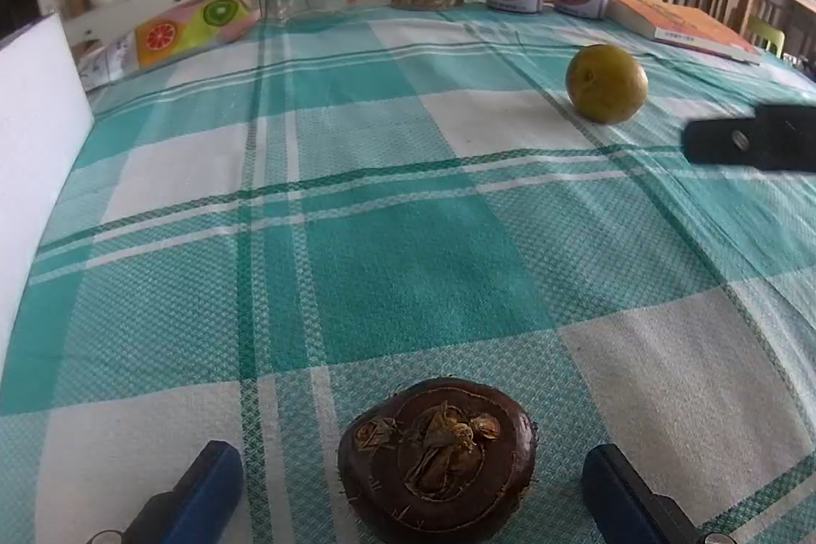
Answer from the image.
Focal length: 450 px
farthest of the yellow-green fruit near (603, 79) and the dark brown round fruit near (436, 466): the yellow-green fruit
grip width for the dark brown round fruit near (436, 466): 0.045 m
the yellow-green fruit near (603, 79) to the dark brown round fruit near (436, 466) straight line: 0.225 m
